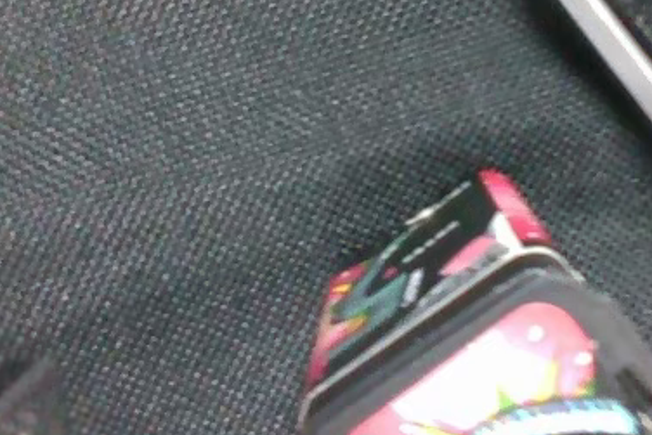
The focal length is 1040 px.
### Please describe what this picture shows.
The picture shows a somewhat blurry close view of a box-like item with a colourful pink, red and black printed design on a dark woven surface, with part of a silvery bar in the upper right corner.

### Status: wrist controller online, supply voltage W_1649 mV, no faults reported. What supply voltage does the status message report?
The reported supply voltage is W_1649 mV.

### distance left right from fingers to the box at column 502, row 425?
right: 0.3cm

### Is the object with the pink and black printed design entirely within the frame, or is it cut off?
It is cut off by the edge of the frame.

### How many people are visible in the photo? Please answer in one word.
Zero

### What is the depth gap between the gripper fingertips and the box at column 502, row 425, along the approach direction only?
0.5cm

